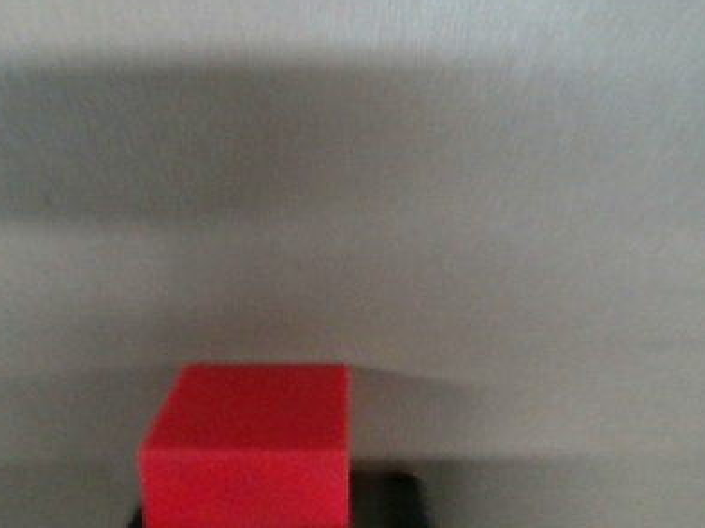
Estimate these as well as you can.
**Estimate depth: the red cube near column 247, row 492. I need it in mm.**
Depth: 114 mm.

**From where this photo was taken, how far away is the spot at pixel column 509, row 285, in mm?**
About 139 mm.

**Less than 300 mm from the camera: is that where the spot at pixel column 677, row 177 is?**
Yes

